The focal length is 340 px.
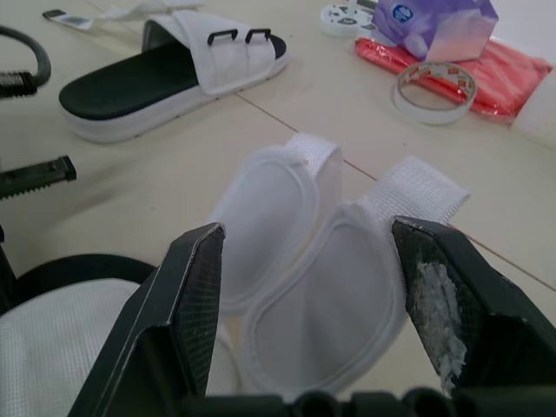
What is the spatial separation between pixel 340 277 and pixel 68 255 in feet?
0.57

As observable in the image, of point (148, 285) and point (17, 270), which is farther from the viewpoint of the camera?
point (17, 270)

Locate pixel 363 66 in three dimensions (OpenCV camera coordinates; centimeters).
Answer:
(11.0, -18.7, 42.8)

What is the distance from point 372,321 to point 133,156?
0.24 meters

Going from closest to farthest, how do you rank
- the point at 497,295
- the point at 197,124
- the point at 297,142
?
the point at 497,295 < the point at 297,142 < the point at 197,124

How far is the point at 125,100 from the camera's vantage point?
11.39 inches

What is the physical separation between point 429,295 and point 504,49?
483mm

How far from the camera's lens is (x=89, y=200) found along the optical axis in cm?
23.4

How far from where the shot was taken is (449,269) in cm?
6.8

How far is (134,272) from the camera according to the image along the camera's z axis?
19.6 centimetres

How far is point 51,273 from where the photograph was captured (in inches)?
7.47

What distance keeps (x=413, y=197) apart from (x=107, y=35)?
43.8 centimetres

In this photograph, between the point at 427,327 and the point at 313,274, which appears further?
the point at 313,274

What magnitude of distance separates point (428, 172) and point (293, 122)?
0.742 ft

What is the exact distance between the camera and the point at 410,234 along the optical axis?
86mm

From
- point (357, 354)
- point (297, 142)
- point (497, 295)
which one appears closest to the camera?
point (497, 295)

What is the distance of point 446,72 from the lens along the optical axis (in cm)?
37.4

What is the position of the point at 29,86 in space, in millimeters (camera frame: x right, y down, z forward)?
(-118, -60, 159)

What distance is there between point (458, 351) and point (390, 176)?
0.217 ft

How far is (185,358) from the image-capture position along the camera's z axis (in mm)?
63

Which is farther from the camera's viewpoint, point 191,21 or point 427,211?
point 191,21

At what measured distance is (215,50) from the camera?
1.047 ft

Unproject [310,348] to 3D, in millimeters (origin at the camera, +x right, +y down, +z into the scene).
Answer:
(11, 46, 112)
